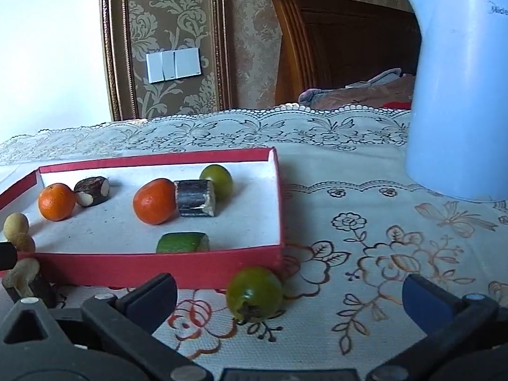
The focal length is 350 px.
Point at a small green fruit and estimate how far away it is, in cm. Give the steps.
Location: (252, 294)
Edges: (226, 300), (282, 286)
Size in the image = sqrt((282 - 226)**2 + (300 - 286)**2) = 58 px
Actual size ~ 3.3 cm
Depth = focal length * actual size / size in the image = 350 * 3.3 / 58 = 19.9 cm
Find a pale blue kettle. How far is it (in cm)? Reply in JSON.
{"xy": [479, 94], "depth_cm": 29.0}
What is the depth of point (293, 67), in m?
1.185
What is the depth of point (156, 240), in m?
0.273
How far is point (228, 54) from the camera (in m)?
1.081
